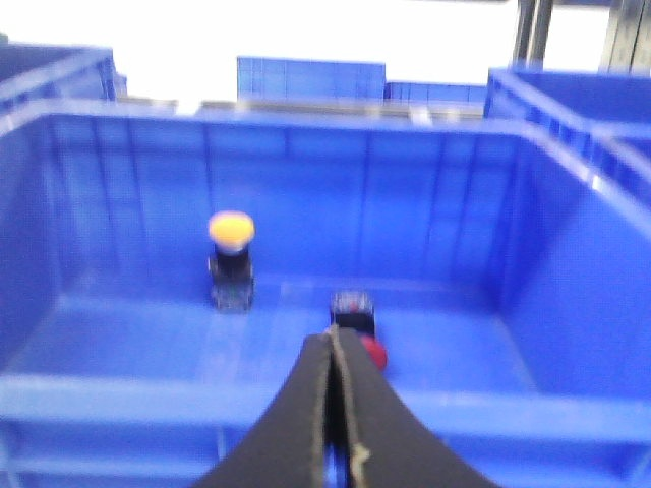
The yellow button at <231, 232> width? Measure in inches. 1.5in
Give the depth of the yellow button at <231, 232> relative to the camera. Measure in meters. 0.417m
